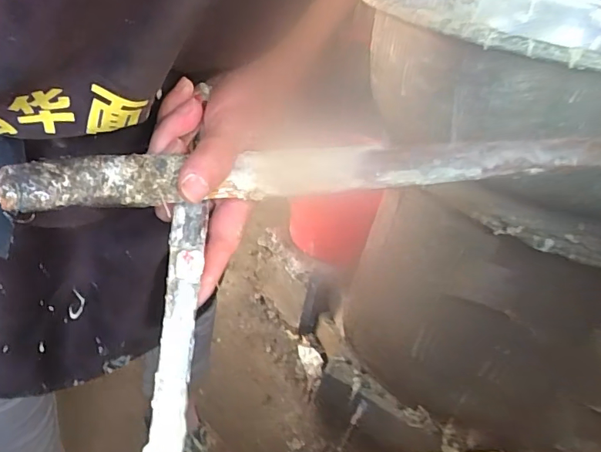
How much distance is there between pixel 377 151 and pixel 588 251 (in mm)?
374

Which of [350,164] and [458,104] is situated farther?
[458,104]

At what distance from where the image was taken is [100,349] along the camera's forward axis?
0.539m

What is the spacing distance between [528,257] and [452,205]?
10.4cm

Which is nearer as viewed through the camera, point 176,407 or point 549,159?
point 176,407

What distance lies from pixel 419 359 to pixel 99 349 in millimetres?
481

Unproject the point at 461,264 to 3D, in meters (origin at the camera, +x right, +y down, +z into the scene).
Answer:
(0.206, 0.051, 0.707)

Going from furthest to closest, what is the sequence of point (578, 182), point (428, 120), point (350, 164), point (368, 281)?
point (368, 281) > point (428, 120) > point (578, 182) > point (350, 164)

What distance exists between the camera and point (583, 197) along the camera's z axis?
0.576 m

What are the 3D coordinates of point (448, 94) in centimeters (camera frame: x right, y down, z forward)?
(16.1, -15.0, 59.1)

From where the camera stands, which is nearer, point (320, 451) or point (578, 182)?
point (578, 182)

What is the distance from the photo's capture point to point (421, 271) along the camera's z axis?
74.2 centimetres

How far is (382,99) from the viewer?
69.5 cm

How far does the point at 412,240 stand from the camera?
0.748 m

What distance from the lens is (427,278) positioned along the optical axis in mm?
738

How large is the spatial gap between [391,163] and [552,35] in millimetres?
713

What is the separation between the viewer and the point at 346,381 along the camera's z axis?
0.876 meters

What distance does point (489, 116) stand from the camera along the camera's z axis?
56.8 cm

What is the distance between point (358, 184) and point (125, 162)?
0.442ft

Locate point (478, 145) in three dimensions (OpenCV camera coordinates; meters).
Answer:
(0.102, -0.049, 0.316)

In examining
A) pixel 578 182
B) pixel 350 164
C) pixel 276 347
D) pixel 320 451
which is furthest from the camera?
pixel 276 347

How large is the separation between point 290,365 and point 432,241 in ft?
1.691

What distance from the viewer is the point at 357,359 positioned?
2.919 feet
